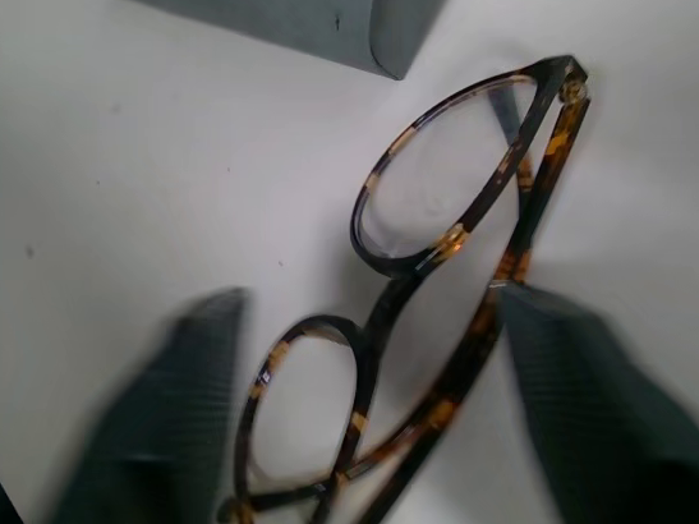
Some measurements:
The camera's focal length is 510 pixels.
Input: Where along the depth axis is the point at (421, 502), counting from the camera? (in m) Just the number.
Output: 0.11
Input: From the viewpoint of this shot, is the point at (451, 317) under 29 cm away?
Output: yes
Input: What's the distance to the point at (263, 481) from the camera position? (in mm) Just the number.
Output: 123
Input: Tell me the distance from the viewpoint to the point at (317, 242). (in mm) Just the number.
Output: 138
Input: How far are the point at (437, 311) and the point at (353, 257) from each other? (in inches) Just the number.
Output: 1
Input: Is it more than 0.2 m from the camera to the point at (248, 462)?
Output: no
